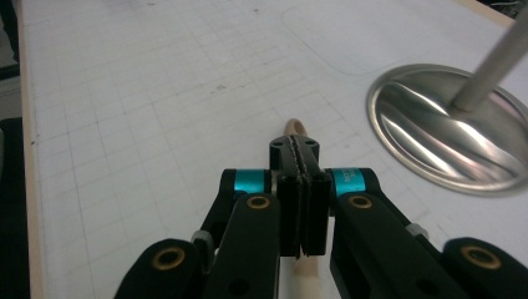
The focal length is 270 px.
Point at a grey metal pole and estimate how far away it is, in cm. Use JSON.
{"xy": [511, 49], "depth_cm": 17.5}
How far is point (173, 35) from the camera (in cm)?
31.0
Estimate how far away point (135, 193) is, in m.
0.196
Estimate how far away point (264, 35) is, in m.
0.310
